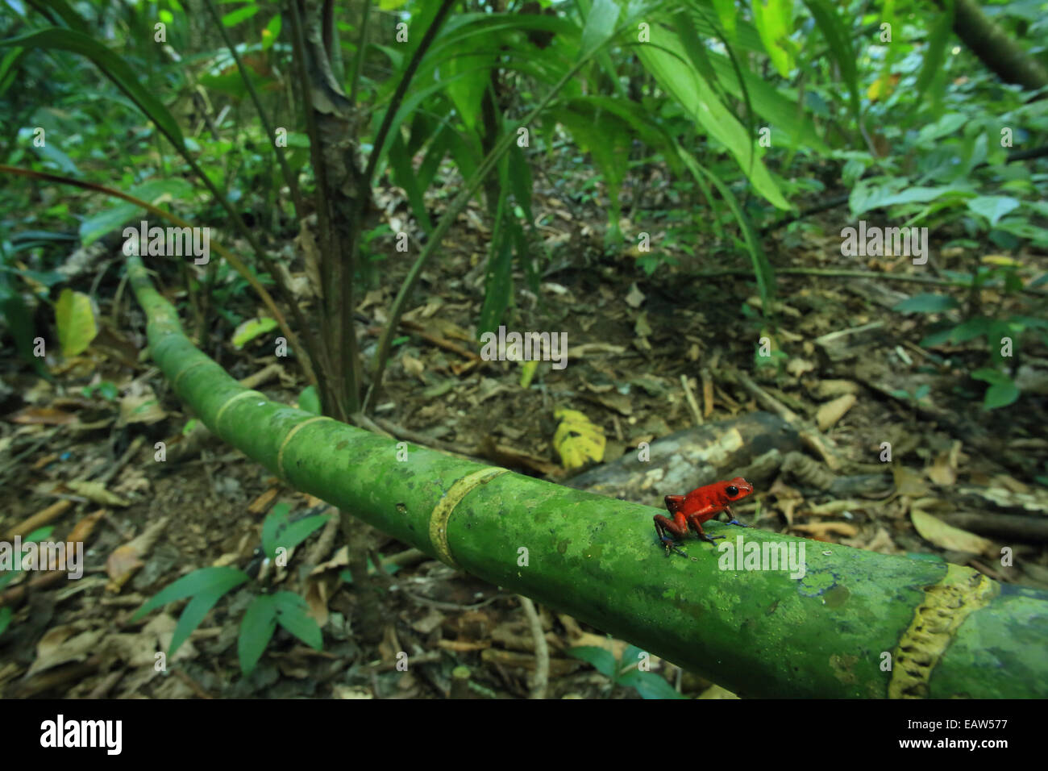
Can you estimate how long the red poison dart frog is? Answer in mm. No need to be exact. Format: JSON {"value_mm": 23}
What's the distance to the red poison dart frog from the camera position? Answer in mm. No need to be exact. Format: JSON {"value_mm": 140}
